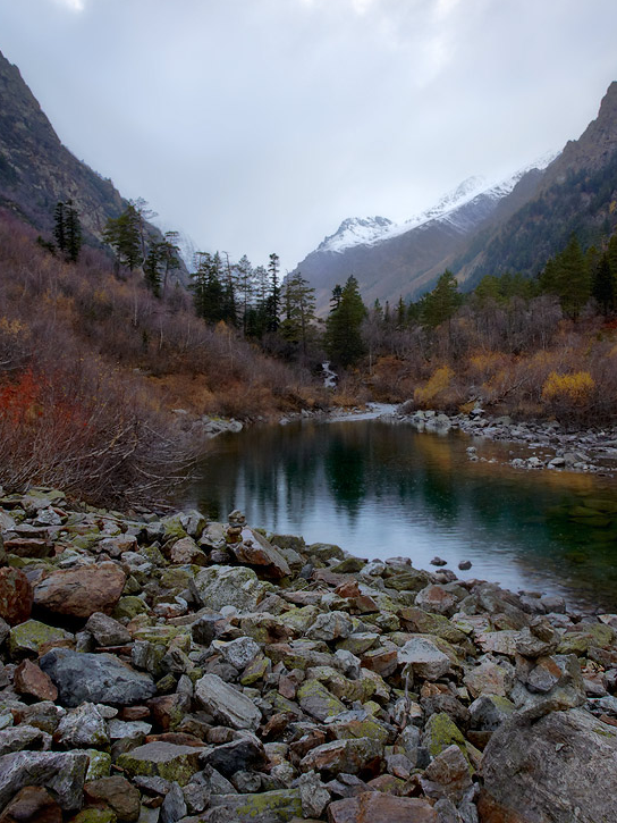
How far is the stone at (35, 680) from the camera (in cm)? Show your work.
Edges: (17, 666), (54, 701)
Real size ≈ 35.0 cm
Size in pixels = √((54 - 17)² + (701 - 666)²) = 51 px
Focal length ≈ 540 px
Distance = focal length · real size / size in pixels = 540 · 35.0 / 51 = 370.6 cm
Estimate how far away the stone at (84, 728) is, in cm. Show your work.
Edges: (53, 736), (108, 736)
Real size ≈ 34.1 cm
Size in pixels = 108 - 53 = 55 px
Distance = focal length · real size / size in pixels = 540 · 34.1 / 55 = 334.8 cm
